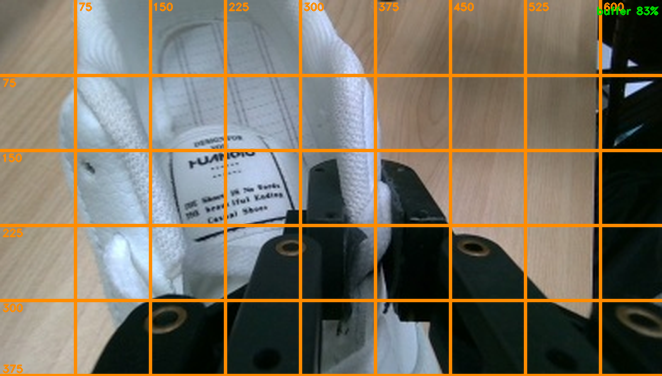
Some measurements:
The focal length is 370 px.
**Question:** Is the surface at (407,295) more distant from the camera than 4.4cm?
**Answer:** Yes.

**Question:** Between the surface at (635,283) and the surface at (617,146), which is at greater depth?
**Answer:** surface at (617,146)

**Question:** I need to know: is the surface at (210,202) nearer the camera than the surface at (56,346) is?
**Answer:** Yes.

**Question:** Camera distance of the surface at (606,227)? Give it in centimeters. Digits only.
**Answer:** 25.4

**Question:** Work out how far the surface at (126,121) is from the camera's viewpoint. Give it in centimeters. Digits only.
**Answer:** 8.9

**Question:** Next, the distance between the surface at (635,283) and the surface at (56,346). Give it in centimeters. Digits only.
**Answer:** 31.5

